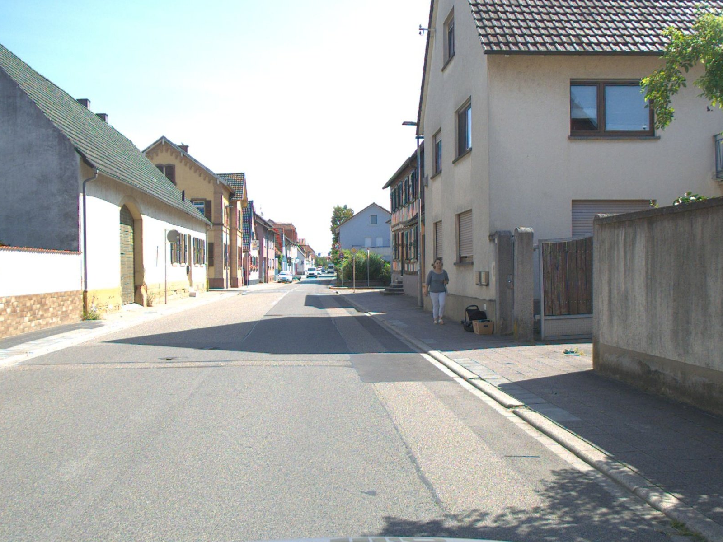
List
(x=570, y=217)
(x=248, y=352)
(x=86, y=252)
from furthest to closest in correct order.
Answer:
(x=86, y=252), (x=570, y=217), (x=248, y=352)

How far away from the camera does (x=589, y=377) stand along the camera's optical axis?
965 centimetres

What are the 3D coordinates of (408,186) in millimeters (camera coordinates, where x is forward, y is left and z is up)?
(37134, -2371, 4076)

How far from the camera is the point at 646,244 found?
28.6 feet

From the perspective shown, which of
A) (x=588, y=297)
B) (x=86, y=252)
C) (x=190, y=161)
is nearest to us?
(x=588, y=297)

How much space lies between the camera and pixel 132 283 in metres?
29.2

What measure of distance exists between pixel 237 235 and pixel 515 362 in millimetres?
56032

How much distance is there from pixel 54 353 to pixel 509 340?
28.8 ft

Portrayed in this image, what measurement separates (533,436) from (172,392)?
15.3 feet

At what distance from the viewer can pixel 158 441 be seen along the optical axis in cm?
653

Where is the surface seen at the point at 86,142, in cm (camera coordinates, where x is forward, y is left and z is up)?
(2460, 935, 414)

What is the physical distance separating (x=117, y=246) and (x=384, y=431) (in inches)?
815

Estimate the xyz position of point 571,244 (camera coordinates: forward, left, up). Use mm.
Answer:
(14157, -4055, 494)

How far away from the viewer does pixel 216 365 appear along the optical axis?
11730 millimetres

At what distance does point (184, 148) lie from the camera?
65.0 m

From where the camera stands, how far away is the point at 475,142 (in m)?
17.5

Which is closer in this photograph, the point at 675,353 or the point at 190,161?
the point at 675,353

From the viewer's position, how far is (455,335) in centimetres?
1592

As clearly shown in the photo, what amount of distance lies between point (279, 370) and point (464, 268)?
8.91 meters

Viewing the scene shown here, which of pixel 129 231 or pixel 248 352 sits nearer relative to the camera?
pixel 248 352

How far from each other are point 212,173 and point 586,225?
45.6 metres

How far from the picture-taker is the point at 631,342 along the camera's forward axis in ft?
30.1

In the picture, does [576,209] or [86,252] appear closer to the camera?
[576,209]
